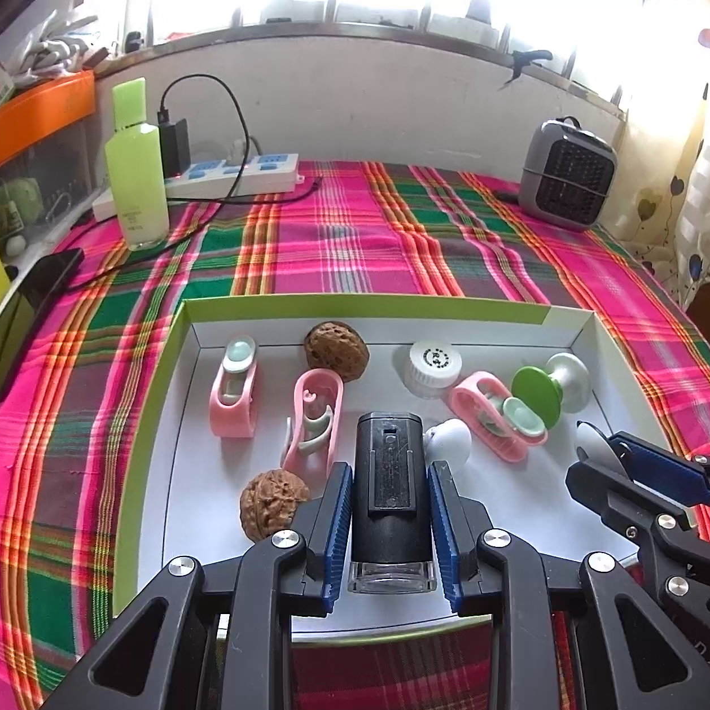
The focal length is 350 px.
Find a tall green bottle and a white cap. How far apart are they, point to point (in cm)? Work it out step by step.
Tall green bottle: at (136, 170), depth ≈ 18.1 cm
White cap: at (429, 370), depth ≈ 16.3 cm
Offset across the image ≈ 27.3 cm
Depth offset = 18.1 − 16.3 = 1.8 cm
Distance = √(offset across the image² + depth offset²) = √(27.3² + 1.8²) = 27.4 cm
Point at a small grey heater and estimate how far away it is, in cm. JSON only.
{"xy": [566, 175], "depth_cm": 31.4}
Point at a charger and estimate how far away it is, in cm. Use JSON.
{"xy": [175, 149], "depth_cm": 25.9}
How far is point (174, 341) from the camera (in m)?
0.140
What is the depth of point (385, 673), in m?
0.097
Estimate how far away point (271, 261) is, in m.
0.232
